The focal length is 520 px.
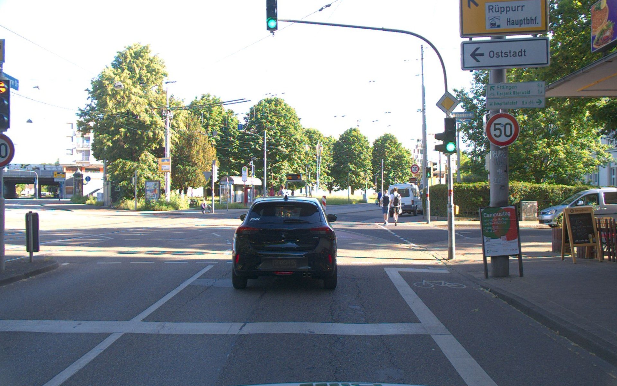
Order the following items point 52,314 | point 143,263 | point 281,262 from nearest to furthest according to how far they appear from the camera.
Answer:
point 52,314, point 281,262, point 143,263

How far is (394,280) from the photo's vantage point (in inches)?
364

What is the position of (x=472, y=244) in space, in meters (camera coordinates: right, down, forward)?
(4.83, 1.59, 15.75)

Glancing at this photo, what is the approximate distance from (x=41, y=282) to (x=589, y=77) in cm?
990

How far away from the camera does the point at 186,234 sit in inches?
748

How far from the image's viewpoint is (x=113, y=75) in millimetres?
47037

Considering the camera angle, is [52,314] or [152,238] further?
[152,238]

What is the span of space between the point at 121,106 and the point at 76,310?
44792mm

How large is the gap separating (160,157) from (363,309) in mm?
52633

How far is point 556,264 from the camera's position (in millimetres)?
10774

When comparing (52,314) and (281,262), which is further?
(281,262)

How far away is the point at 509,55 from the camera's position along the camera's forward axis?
9.35 metres

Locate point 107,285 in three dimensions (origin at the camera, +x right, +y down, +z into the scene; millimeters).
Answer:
(-3328, 1467, 8371)

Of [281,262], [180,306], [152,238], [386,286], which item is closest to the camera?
[180,306]

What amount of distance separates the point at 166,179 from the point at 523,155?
3087cm

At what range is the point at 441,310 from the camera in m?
6.94

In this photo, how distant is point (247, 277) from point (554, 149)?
2597 cm

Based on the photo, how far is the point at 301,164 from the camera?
69.6 metres

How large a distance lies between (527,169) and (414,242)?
2328 cm

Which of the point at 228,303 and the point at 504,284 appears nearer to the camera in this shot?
the point at 228,303

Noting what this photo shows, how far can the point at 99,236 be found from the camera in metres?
18.1

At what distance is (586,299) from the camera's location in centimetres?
687

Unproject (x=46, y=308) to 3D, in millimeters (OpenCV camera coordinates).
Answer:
(-3479, 1467, 6750)
